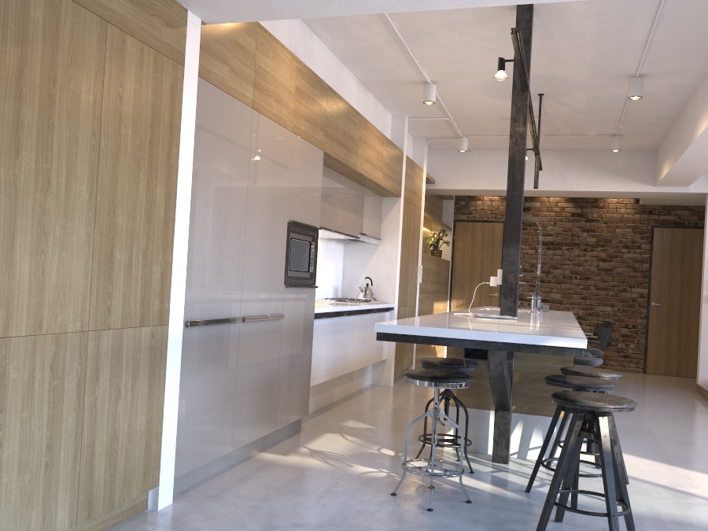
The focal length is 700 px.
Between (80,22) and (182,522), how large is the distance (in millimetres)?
2037

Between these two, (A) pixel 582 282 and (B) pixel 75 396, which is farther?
(A) pixel 582 282

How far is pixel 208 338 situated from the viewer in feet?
11.4

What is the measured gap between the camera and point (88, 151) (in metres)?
2.53

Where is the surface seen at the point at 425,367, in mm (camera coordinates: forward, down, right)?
(4115, 603, 419)

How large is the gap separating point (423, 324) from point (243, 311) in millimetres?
1257

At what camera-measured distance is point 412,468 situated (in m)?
3.52

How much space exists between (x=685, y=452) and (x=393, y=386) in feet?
9.97

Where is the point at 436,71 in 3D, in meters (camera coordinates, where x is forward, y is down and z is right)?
(5.85, -1.62, 0.68)

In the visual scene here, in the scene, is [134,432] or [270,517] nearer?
[134,432]

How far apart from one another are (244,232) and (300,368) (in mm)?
1300

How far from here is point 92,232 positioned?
257 cm

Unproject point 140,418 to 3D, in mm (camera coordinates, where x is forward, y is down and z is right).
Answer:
(2924, 645, -902)

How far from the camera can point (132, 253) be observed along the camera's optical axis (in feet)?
9.25

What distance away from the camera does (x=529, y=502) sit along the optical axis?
356 centimetres

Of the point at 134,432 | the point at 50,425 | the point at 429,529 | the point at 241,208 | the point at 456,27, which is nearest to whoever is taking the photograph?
the point at 50,425

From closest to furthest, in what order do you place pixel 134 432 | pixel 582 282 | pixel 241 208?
pixel 134 432 → pixel 241 208 → pixel 582 282

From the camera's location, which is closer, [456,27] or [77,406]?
[77,406]

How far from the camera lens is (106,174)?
263 centimetres

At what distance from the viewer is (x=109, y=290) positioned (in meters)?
2.68

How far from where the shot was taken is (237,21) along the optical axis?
10.7 feet

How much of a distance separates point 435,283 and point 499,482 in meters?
5.82

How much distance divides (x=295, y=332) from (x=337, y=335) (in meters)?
1.07
